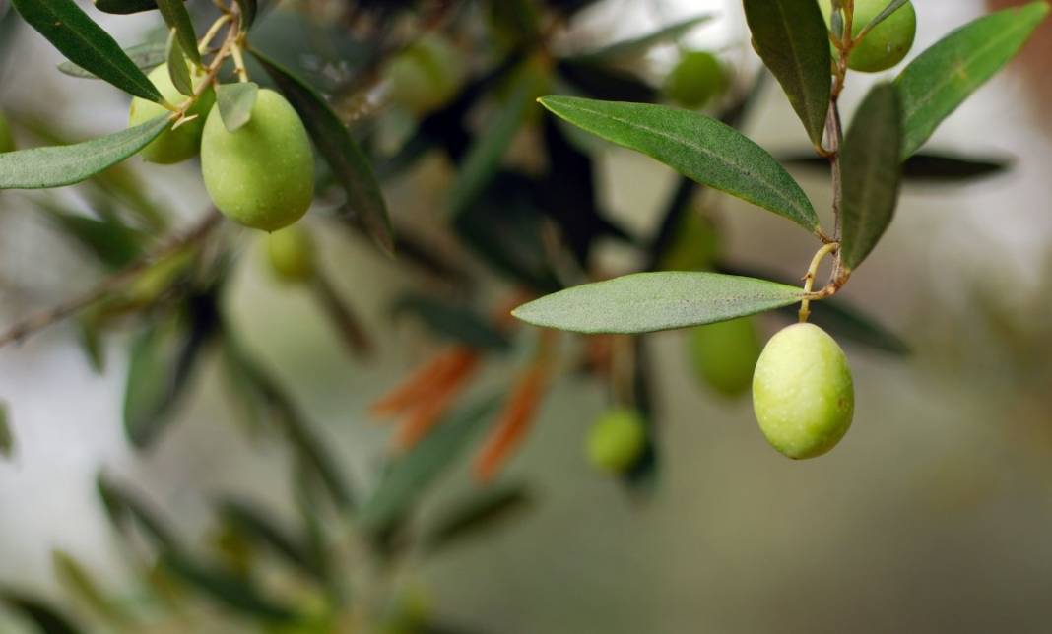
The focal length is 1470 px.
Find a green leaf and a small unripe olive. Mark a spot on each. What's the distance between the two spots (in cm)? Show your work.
Green leaf: at (656, 303), depth ≈ 22.7 cm
Small unripe olive: at (260, 165), depth ≈ 23.6 cm
Gap in the image plane ≈ 6.7 cm
Depth gap = 23.6 − 22.7 = 0.9 cm
Distance = √(gap in the image plane² + depth gap²) = √(6.7² + 0.9²) = 6.8 cm
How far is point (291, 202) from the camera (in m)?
0.241
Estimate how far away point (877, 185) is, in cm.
21.1
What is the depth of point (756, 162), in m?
0.237
